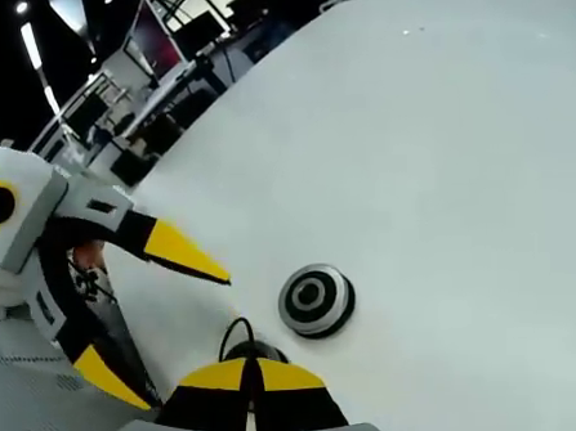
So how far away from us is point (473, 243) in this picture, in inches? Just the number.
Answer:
5.3
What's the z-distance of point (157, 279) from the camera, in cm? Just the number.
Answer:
27.0
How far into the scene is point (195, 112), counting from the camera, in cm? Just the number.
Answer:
221.7
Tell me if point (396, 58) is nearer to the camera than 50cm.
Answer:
yes
